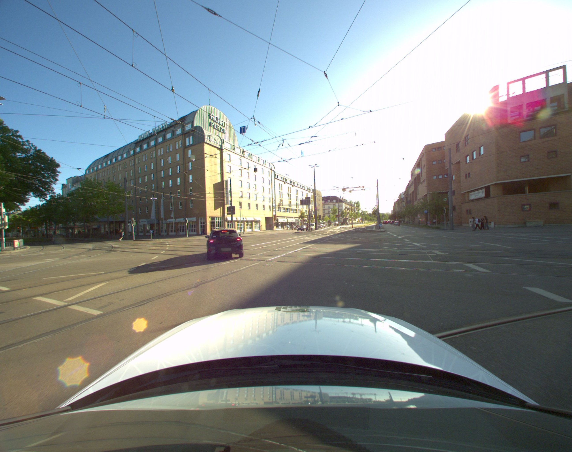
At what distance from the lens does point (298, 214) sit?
260 ft

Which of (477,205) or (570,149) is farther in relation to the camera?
(477,205)

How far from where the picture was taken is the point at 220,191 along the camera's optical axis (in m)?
48.3

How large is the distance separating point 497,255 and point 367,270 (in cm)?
598

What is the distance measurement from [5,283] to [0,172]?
36311 mm

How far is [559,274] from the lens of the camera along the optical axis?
211 inches

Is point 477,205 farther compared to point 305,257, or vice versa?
point 477,205

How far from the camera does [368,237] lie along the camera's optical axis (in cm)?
1860

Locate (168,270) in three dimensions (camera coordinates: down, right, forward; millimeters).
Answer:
(1501, -4093, 7177)

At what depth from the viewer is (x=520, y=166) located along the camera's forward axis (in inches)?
1158

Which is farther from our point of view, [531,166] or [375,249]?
[531,166]

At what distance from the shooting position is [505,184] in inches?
1295

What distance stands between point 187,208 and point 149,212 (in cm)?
801

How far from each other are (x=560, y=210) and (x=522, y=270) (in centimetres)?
3554

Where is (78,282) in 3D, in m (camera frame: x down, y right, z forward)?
(1.53, -5.63, 5.71)

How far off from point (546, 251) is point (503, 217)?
2977 centimetres

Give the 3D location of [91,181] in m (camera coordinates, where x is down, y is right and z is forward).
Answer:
(-8.65, -39.83, 43.05)

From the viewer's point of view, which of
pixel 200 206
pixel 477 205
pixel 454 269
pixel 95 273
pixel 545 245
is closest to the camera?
pixel 454 269

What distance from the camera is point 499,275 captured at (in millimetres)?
5424

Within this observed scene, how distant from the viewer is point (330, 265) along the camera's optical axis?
7274mm

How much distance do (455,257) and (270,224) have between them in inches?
2536

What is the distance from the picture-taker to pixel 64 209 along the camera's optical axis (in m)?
47.2

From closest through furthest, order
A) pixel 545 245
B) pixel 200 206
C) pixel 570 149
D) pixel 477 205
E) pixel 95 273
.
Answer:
pixel 95 273 → pixel 545 245 → pixel 570 149 → pixel 477 205 → pixel 200 206
